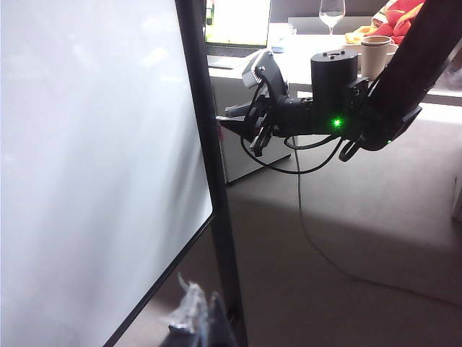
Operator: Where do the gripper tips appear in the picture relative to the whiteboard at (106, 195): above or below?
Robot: below
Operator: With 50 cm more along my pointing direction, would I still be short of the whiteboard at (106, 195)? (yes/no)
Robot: no
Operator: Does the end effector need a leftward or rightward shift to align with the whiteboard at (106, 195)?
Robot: left
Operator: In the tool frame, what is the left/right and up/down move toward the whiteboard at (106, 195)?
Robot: left by 14.6 cm, then down by 12.9 cm
